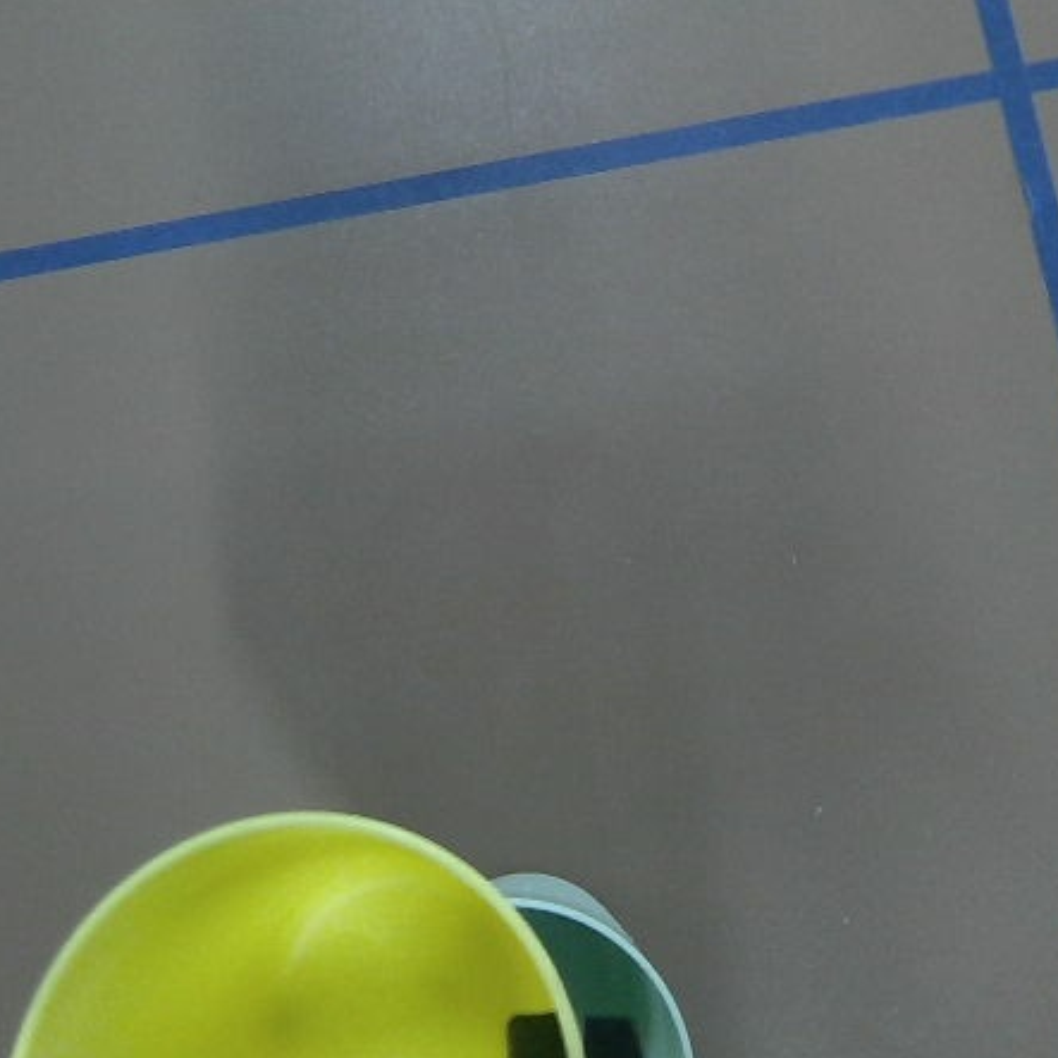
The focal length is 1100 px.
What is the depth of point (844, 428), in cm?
34.5
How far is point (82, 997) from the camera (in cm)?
17.3
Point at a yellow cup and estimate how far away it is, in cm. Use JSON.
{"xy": [283, 935], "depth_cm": 20.6}
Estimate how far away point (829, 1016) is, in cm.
32.0
